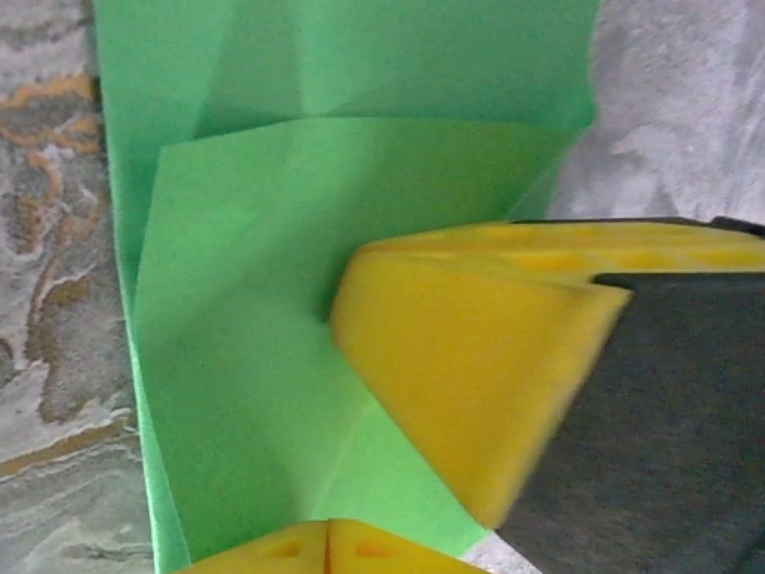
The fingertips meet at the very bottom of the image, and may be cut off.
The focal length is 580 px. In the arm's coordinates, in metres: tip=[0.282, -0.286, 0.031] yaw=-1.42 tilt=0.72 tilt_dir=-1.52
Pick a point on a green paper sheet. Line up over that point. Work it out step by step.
Green paper sheet: pixel (206, 57)
Going straight down, the gripper lands at: (266, 497)
Offset right in the image ≈ -0.004 m
Offset up in the image ≈ 0.071 m
Image right, in the arm's axes = (cos(yaw), sin(yaw)) = (cos(-1.42), sin(-1.42)) = (0.150, -0.989)
Image up, in the arm's axes = (-sin(yaw), cos(yaw)) = (0.989, 0.150)
Move = offset right * image right + offset up * image up = -0.004 * (0.150, -0.989) + 0.071 * (0.989, 0.150) = (0.070, 0.015) m
Target = tip + move = (0.282, -0.286) + (0.070, 0.015) = (0.352, -0.271) m
Length of the move = sqrt(0.070^2 + 0.015^2) = 0.072 m
Lined up before the move (within 0.02 m)? 0.072 >= 0.02, so no
